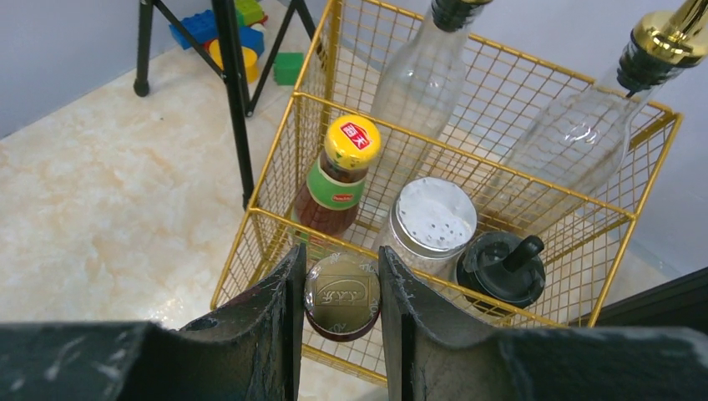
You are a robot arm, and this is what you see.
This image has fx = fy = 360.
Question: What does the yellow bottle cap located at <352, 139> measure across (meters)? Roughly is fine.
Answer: Maybe 0.03 meters.

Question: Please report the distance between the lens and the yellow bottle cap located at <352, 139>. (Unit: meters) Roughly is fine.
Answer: The yellow bottle cap located at <352, 139> sits about 0.21 meters away.

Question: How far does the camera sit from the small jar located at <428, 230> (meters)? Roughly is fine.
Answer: Looks like 0.24 meters.

